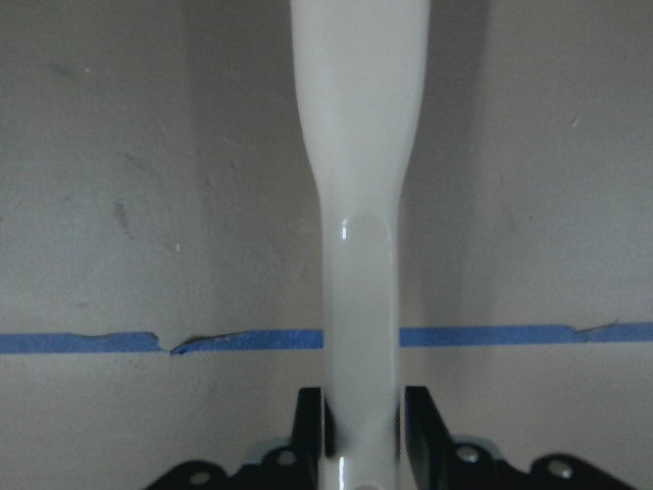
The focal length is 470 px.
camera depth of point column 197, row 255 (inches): 7.9
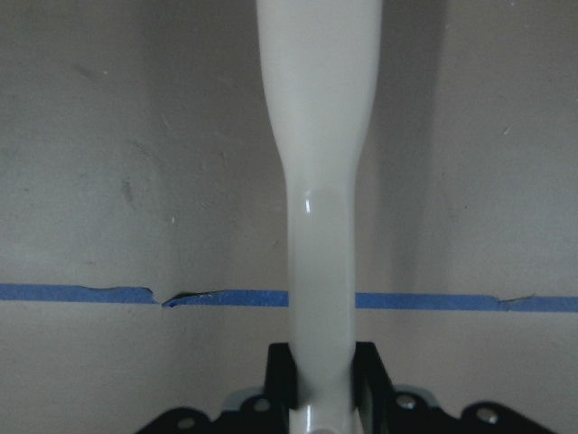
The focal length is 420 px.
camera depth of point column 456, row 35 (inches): 7.4
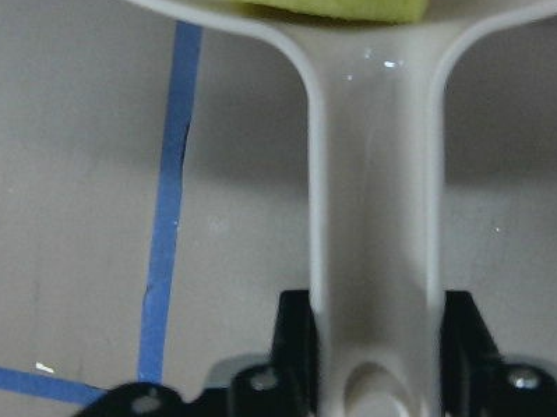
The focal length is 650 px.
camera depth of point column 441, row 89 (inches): 5.7
